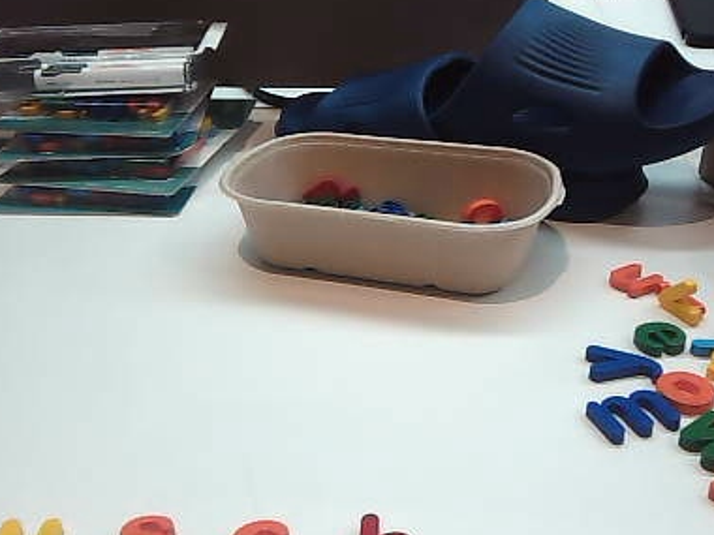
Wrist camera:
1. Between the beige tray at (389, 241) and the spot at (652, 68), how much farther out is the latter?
3.6 in
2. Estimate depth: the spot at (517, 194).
19.7 in
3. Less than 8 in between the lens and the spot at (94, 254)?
no
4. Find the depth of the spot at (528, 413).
14.4 in
